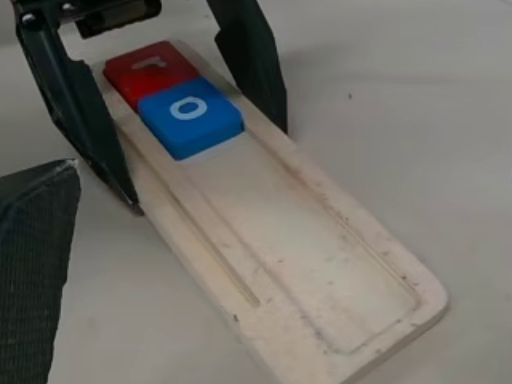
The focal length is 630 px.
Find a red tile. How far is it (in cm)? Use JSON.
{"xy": [148, 69], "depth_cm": 27.7}
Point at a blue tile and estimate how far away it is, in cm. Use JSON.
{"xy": [191, 117], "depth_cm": 25.0}
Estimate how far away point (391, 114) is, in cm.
26.6
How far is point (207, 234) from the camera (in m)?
0.214
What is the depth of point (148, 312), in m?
0.192
